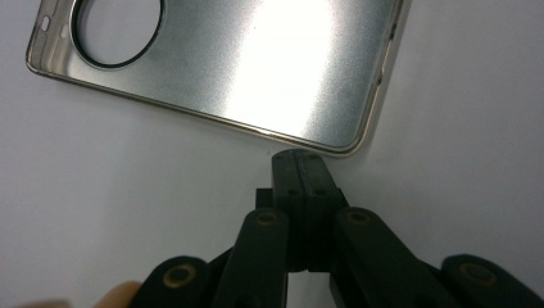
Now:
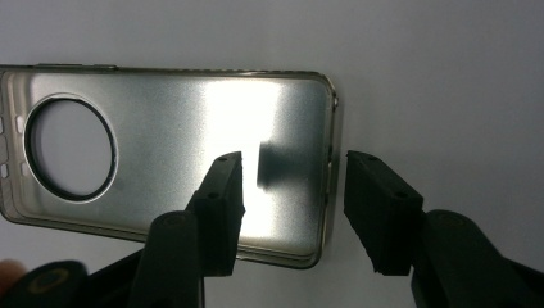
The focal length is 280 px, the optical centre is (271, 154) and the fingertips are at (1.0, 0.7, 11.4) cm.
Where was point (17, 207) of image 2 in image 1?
[43, 63]
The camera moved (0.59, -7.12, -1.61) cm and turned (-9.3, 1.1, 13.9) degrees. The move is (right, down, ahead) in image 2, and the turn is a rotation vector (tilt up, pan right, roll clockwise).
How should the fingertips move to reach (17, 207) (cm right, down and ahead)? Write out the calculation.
Match in image 1: (43, 63)
Lens distortion: small
With the camera's turn undone = (43, 63) rotated by (9.3, -1.1, -13.9) degrees = (0, 72)
Parallax in y = 72 - 207 = -135 px
Pixels from centre = 72 - 154 = -82 px
Depth = (focal length * move down - pixels from centre * move ahead) / parallax = (280 * (-7.12) - (-82) * (-1.61)) / (-135) = (-1993.6 - 132.02) / (-135) = -2125.62 / (-135) = 15.7 cm
Right of the camera ≈ -14.5 cm
Down from the camera ≈ 3.0 cm
From the fingertips = (right, down, depth) - fingertips = (-14.5, 3.0, 15.7) - (1.0, 0.7, 11.4) = (-15.5, 2.3, 4.3) cm
If I closed now, would that point be between the fingertips? no
